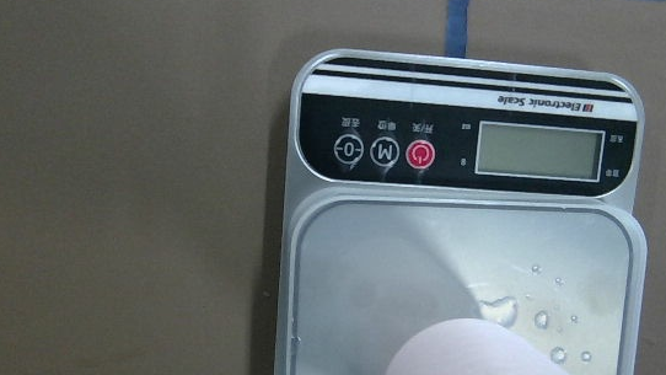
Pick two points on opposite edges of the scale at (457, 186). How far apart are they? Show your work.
True span ≈ 14.6 cm
Edge pixels: (281, 269), (641, 292)
Span in the image = sqrt((641 - 281)^2 + (292 - 269)^2) = 361 px
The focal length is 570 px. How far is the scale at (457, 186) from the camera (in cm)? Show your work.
Depth = focal length * true span / span in the image = 570 * 14.6 / 361 = 23.1 cm
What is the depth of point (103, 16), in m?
0.228
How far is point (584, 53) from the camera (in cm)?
25.4
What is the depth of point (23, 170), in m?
0.232
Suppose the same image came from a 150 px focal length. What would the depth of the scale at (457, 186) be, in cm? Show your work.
Depth = focal length * true span / span in the image = 150 * 14.6 / 361 = 6.1 cm
